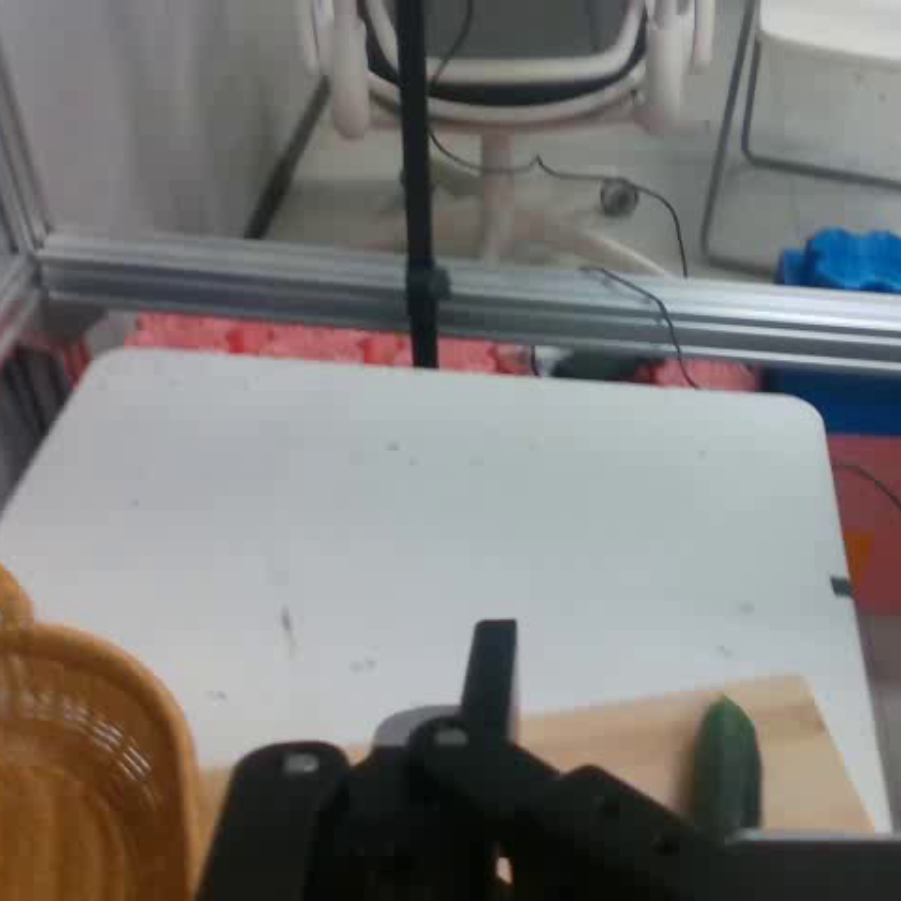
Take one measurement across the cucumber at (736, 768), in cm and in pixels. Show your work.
Physical size ~ 3.7 cm
Opposite edges: (693, 768), (761, 768)
Size in pixels = 761 - 693 = 68 px
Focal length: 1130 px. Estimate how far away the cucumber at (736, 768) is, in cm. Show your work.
Depth = focal length * physical size / size in pixels = 1130 * 3.7 / 68 = 61.5 cm
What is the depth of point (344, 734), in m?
0.649
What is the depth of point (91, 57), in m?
1.413
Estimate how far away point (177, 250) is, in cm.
98.8
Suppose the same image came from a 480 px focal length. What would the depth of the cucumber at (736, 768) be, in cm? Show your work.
Depth = focal length * physical size / size in pixels = 480 * 3.7 / 68 = 26.1 cm
